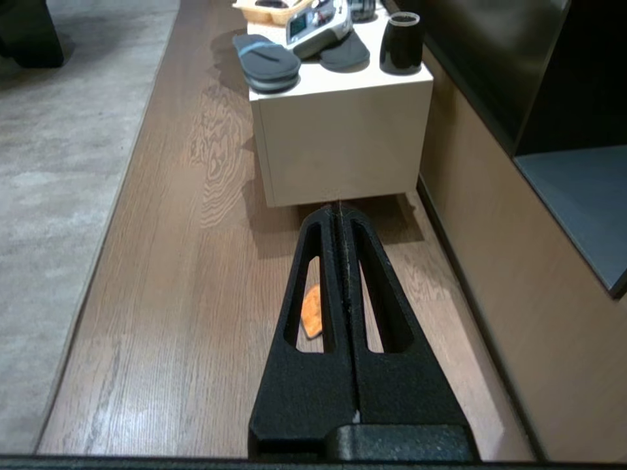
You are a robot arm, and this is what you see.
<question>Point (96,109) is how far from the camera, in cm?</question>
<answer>Its depth is about 164.4cm.</answer>
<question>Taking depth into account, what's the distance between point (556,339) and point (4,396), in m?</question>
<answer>About 1.037m.</answer>
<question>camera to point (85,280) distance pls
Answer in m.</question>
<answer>I'd estimate 1.049m.</answer>
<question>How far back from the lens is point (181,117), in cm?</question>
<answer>158.3cm, roughly.</answer>
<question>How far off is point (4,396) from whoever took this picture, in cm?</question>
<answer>83.9cm, roughly.</answer>
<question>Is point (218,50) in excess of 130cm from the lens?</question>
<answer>Yep.</answer>
